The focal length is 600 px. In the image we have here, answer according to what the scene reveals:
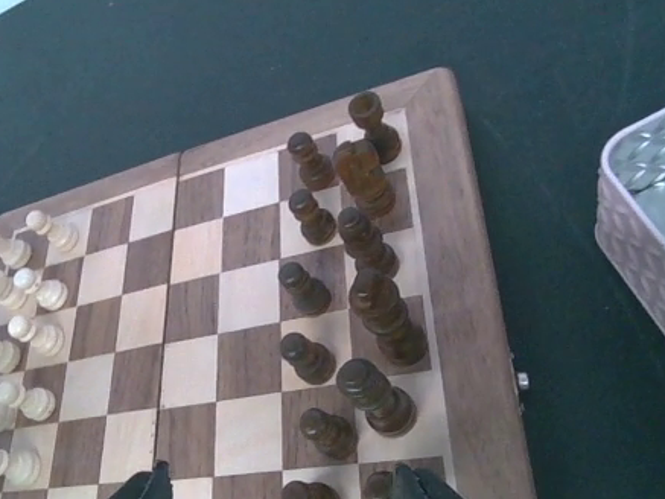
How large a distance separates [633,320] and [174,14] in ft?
1.191

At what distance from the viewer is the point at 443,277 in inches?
9.17

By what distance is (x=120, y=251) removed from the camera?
0.302m

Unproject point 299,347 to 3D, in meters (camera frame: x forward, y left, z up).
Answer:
(0.210, 0.012, -0.035)

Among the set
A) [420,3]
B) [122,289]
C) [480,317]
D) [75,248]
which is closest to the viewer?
[480,317]

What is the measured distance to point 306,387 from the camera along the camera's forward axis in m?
0.230

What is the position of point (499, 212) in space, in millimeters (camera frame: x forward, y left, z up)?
(266, -71, 15)

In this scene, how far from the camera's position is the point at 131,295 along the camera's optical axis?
0.284 metres

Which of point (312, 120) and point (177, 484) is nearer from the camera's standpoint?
point (177, 484)

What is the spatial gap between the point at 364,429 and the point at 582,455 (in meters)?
0.075

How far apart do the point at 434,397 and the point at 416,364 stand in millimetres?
14

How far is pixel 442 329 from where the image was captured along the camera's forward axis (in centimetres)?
22.3

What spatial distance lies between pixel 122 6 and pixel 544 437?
435mm

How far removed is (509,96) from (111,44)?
0.305 meters

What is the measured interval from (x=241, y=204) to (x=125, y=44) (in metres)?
0.229

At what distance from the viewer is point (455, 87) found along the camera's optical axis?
0.913 ft

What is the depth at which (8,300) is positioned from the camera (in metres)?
0.305

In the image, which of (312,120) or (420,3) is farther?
(420,3)

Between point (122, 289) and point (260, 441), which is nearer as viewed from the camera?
point (260, 441)

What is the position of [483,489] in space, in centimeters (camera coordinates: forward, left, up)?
(19.2, -4.8, -7.7)

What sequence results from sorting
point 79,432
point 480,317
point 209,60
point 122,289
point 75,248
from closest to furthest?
point 480,317, point 79,432, point 122,289, point 75,248, point 209,60

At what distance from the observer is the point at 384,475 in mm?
162

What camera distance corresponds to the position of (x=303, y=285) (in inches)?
9.00
